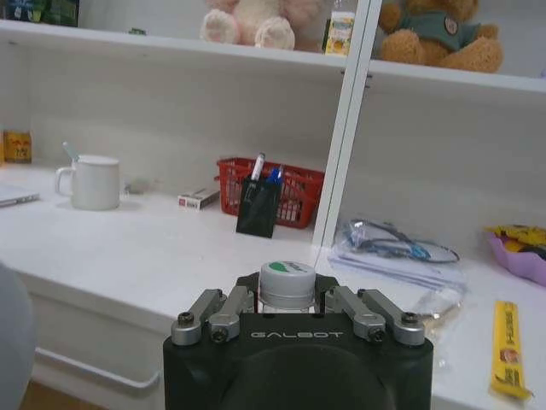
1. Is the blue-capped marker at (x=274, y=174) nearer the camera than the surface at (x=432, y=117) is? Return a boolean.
true
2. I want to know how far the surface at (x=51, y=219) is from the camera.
57.6 centimetres
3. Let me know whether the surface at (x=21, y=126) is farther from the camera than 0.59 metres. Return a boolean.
true
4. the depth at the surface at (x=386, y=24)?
66.9 centimetres
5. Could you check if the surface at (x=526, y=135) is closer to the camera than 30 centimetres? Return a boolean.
false
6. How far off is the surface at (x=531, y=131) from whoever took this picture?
72.8 centimetres
